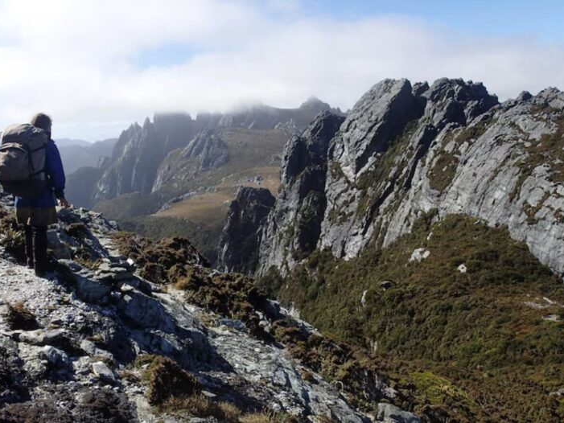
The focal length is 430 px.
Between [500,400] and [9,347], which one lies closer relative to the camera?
[9,347]

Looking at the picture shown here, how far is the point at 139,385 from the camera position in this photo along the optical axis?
8223 millimetres

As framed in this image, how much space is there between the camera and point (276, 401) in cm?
977

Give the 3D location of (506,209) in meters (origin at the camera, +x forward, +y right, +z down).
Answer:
(63.59, 32.52, -0.28)

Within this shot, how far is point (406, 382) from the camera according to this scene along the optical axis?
18474 mm

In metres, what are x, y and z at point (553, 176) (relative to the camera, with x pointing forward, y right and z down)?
(59.01, 36.32, -4.69)

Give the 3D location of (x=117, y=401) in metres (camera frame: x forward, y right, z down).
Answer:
(7.37, -2.87, 3.31)

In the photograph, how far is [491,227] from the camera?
65072mm

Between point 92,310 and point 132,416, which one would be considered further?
point 92,310

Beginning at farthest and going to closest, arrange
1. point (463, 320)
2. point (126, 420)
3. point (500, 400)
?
1. point (463, 320)
2. point (500, 400)
3. point (126, 420)

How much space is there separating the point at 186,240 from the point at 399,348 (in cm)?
3550

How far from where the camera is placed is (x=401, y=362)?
28637mm

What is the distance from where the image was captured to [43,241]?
36.7 ft

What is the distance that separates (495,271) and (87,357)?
55.6 m

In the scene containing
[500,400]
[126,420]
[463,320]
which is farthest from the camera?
[463,320]

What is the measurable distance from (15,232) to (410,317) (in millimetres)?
50245

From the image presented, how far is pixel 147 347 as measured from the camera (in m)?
10.3

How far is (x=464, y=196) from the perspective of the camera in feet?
242

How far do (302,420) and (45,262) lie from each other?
7.83m

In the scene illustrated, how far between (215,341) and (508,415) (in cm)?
1810

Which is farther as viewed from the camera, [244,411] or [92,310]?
[92,310]

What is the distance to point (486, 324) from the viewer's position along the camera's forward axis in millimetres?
45377

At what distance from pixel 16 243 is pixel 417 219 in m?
75.2
